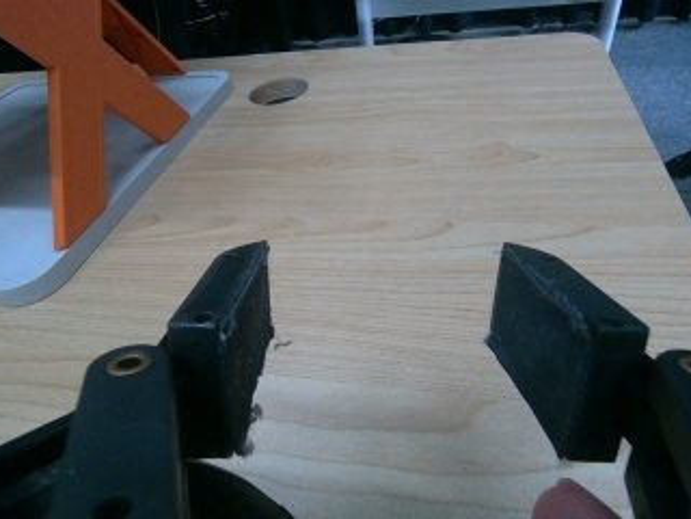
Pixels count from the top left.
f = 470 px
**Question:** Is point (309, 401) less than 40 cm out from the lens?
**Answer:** Yes.

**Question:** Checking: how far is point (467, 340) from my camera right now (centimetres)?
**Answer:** 19 cm.

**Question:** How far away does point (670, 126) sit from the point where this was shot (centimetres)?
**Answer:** 128 cm.

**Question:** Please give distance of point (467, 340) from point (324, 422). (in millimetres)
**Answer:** 64 mm.

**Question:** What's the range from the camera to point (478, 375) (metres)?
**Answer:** 0.17 m.

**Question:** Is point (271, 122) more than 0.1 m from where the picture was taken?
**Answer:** Yes.

